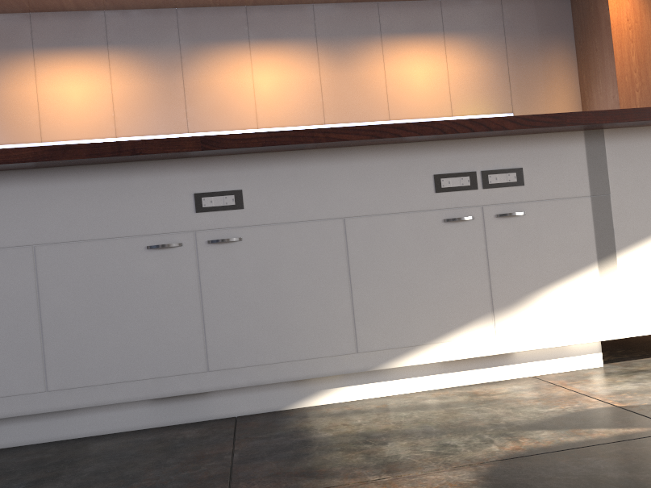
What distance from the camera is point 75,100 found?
508cm

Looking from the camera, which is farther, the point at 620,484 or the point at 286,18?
the point at 286,18

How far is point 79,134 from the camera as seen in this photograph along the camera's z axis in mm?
5072

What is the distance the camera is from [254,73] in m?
5.22

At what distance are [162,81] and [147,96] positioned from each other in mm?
153

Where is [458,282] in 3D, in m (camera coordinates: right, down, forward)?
(0.49, 0.14, 2.58)

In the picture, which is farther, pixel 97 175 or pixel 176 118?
pixel 176 118

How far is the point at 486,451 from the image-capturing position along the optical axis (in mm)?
1716

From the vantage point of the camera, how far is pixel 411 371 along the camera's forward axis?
8.55ft

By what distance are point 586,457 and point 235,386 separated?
1285mm

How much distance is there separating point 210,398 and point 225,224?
0.61 meters

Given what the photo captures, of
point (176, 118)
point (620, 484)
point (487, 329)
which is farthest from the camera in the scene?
point (176, 118)

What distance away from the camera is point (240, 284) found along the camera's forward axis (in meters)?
2.50

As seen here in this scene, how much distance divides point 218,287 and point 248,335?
196 mm

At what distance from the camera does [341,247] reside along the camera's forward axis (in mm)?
2542

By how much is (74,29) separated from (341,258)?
3478mm

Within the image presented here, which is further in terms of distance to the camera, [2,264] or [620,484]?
[2,264]

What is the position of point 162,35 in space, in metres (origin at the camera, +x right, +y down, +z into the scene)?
(-1.14, -1.47, 5.16)

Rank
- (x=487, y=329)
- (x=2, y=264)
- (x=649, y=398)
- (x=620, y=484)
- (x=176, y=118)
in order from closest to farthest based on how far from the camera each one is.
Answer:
1. (x=620, y=484)
2. (x=649, y=398)
3. (x=2, y=264)
4. (x=487, y=329)
5. (x=176, y=118)

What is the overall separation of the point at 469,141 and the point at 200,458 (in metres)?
1.44

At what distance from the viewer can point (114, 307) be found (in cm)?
245

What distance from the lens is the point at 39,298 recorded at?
2.43 m

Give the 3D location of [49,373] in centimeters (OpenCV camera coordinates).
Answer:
(-90, 43, 242)
